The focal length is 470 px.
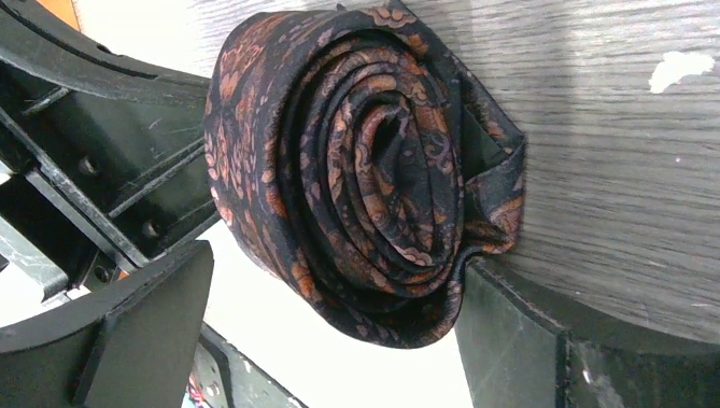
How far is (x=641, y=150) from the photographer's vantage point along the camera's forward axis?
104mm

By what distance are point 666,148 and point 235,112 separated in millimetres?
100

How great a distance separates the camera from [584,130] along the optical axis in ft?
0.365

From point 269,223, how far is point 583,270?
0.081 m

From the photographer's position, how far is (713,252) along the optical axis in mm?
101

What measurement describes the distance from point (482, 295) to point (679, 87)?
61mm

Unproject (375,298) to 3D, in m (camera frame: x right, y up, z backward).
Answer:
(0.004, -0.025, -0.122)

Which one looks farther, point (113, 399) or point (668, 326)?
point (668, 326)

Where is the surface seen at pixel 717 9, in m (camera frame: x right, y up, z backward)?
(0.065, 0.036, -0.087)

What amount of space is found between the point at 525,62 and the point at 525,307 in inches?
2.36

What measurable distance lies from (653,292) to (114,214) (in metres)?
0.154

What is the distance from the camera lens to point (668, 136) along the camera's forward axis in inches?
3.92

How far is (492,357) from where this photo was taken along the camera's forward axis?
111 millimetres

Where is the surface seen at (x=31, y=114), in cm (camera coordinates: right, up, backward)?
(-9.9, 2.7, -13.4)

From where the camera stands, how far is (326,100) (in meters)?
0.109

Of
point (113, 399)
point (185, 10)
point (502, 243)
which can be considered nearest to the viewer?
point (113, 399)

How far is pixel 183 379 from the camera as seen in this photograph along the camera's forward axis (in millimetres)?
123

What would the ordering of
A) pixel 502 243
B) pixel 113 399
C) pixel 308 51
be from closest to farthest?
pixel 113 399, pixel 308 51, pixel 502 243

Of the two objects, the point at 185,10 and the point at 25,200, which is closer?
the point at 25,200

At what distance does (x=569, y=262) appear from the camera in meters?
0.125

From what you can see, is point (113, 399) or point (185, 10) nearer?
point (113, 399)

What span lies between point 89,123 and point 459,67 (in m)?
0.116

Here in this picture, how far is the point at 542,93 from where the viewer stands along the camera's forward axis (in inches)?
4.54
